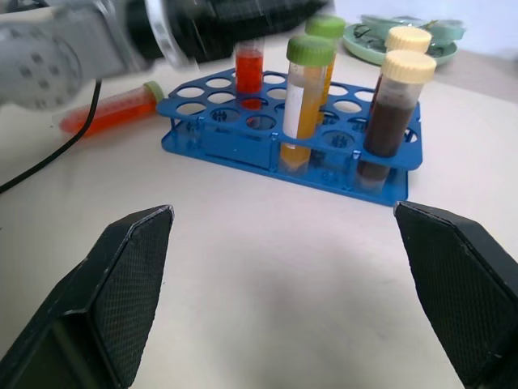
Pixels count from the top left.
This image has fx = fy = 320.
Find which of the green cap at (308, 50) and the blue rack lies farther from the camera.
blue rack
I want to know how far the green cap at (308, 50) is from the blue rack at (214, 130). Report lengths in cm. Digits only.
10.7
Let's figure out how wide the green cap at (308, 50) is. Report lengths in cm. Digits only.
3.3
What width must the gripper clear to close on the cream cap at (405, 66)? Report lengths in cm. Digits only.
3.3
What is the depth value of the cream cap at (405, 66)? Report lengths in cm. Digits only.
21.1
